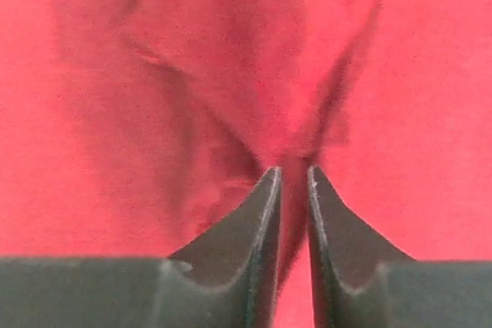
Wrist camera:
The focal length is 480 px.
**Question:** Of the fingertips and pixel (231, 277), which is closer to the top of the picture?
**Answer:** the fingertips

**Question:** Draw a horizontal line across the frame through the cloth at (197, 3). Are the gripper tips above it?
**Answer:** no

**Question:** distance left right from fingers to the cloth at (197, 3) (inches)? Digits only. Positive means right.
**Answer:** -1.3

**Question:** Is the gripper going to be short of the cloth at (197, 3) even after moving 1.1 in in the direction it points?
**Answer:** yes

